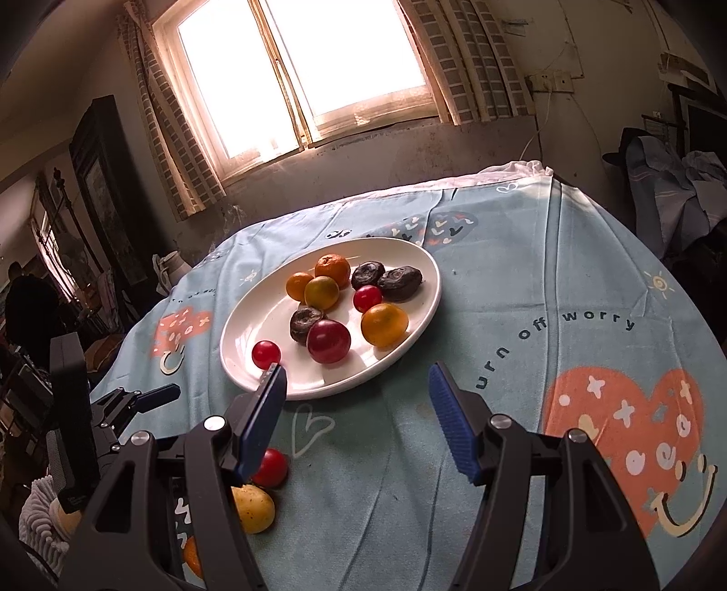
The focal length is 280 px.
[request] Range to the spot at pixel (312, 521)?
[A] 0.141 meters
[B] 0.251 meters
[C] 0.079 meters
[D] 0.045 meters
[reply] A
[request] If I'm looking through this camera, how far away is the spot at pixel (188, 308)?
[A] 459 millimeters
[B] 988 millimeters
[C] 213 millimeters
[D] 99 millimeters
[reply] A
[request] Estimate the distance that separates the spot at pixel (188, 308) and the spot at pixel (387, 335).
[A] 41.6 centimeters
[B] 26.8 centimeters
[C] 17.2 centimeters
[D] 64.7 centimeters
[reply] A
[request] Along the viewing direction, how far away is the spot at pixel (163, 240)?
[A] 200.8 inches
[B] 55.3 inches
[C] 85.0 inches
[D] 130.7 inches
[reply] B
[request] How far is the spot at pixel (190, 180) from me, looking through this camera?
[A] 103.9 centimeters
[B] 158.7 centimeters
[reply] A
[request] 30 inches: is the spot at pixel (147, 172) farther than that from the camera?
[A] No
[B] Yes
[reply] B
